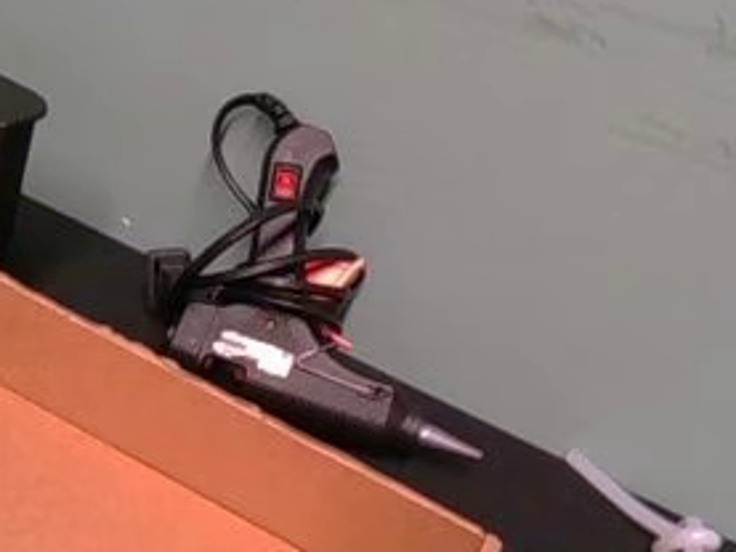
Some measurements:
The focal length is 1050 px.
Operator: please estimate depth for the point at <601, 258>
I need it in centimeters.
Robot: Roughly 39.5cm from the viewpoint.
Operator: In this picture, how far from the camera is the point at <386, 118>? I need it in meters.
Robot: The camera is 0.409m from the point at <386, 118>.
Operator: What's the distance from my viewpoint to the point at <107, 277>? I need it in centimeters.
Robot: Roughly 45.3cm from the viewpoint.
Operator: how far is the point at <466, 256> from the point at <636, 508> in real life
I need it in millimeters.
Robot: Just about 122mm.
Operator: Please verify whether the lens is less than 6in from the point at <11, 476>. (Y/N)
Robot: N
